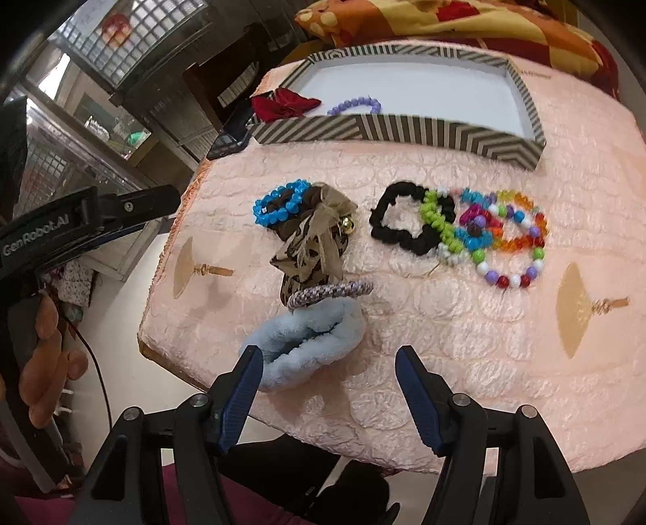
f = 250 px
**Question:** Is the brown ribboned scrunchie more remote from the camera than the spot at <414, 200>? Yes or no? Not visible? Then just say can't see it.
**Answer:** no

